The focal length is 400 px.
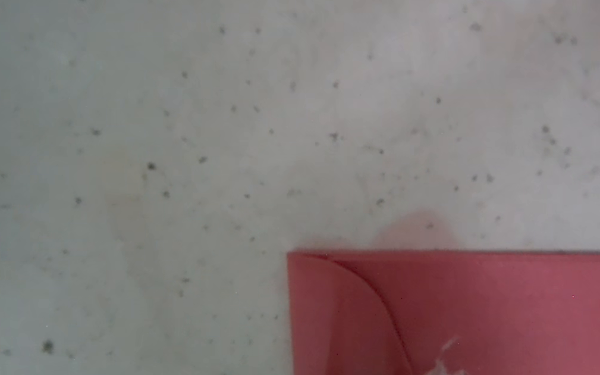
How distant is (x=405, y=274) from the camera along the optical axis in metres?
0.083

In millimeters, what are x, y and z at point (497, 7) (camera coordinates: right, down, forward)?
(35, -30, 66)

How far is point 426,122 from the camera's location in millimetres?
74

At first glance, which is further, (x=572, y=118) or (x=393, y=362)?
(x=393, y=362)

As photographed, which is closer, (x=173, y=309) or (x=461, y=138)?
(x=461, y=138)

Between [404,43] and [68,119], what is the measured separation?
6.6cm

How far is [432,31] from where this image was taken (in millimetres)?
69

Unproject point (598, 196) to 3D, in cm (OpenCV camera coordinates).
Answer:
(6.0, 0.2, 7.2)

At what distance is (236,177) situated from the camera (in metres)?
0.084

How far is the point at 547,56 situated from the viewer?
6.7 cm

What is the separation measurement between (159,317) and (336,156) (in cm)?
5.3

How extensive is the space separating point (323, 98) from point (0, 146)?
0.212 ft

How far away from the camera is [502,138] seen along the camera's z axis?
0.238 ft

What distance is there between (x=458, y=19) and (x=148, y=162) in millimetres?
65

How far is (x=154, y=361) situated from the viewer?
0.100m

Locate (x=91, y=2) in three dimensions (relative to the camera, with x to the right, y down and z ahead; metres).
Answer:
(-0.036, -0.031, 0.079)

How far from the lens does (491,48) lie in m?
0.068

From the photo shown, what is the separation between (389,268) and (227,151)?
0.040 meters

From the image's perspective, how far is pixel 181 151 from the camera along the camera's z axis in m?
0.084

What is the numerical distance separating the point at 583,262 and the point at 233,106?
7.8 centimetres
